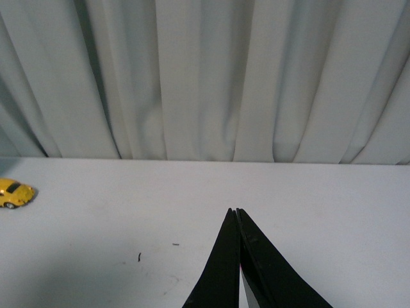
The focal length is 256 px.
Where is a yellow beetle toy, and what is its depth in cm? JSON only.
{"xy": [15, 193], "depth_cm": 43.2}
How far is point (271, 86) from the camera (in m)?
0.420
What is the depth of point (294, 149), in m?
0.527
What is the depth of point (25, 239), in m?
0.394
